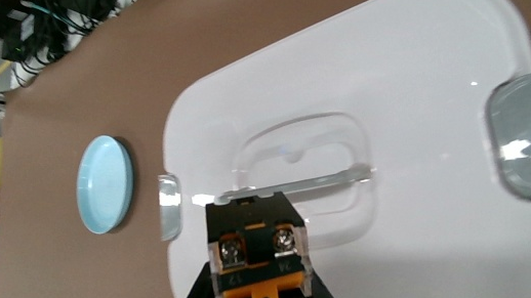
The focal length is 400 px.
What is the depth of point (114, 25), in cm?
80.5
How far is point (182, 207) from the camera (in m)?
0.367
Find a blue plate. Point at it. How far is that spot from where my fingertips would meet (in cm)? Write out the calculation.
Where the fingertips would meet: pixel (261, 283), depth ≈ 16.4 cm
Blue plate: pixel (106, 165), depth ≈ 76.8 cm
Forward = object depth - fingertip depth = 76.8 - 16.4 = 60.4 cm
Right of the fingertips ≈ -34.1 cm
Down from the fingertips ≈ -0.8 cm
Straight-line distance = √(forward² + right² + down²) = √(60.4² + (-34.1)² + (-0.8)²) = 69.4 cm
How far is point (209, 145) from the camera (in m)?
0.357
